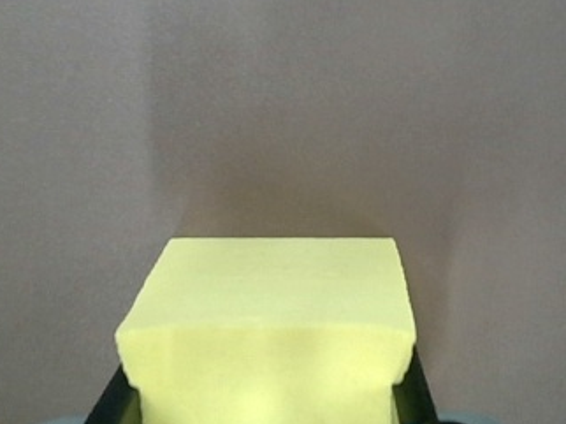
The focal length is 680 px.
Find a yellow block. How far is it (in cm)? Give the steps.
Pixel: (264, 349)
Edge pixels: (141, 393), (391, 393)
Size in the image = 391 - 141 = 250 px
Actual size ~ 4.8 cm
Depth = focal length * actual size / size in the image = 680 * 4.8 / 250 = 13.1 cm
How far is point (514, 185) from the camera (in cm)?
18.7
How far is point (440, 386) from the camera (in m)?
0.20
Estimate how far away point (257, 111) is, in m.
0.18
